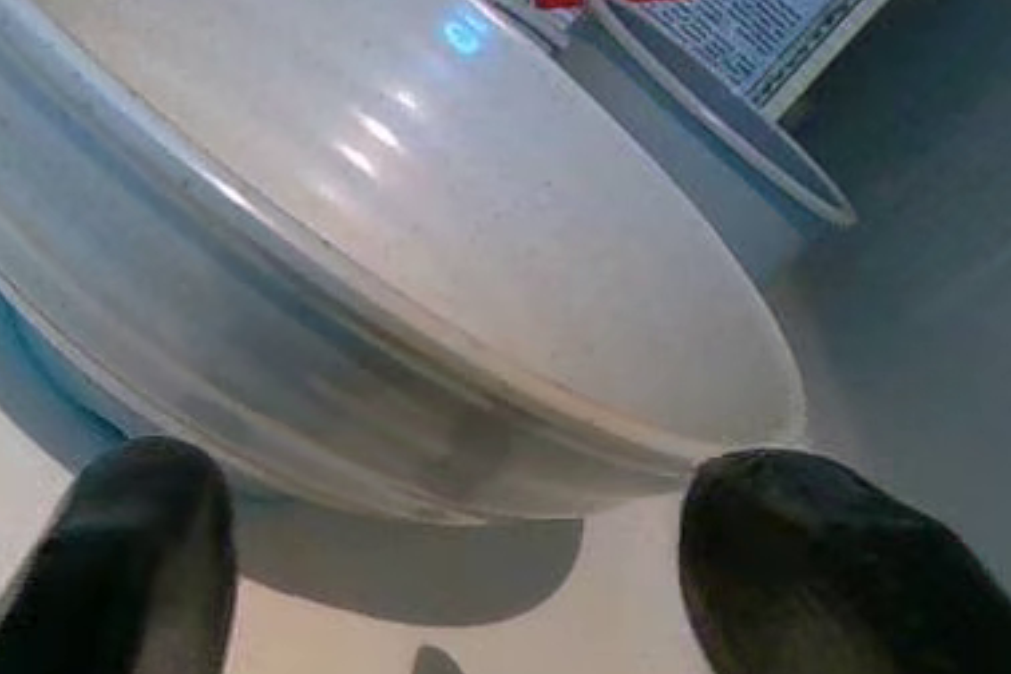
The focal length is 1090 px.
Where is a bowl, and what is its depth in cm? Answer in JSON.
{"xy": [739, 167], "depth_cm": 23.0}
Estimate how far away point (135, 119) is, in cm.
8.8
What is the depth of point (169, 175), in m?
0.089
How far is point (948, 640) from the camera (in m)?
0.068
